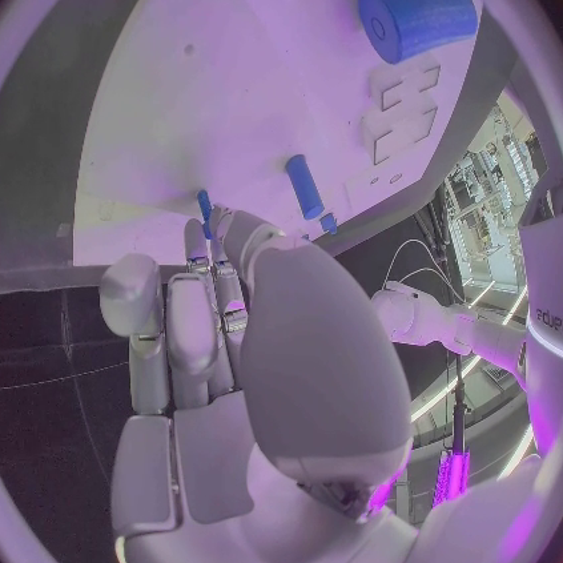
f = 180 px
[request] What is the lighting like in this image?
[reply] There is a purple tint over much of the scene, with bright white light strips on the right.
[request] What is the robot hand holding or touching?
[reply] A small, thin blue piece at its fingertips
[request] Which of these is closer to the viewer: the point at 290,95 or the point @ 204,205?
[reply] The point at 290,95
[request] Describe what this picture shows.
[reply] A grey robotic hand reaches over the edge of a pale tabletop with blue cylindrical pieces on it, with another robot arm and a brightly lit room off to the right.
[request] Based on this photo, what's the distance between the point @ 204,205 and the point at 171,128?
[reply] 50mm
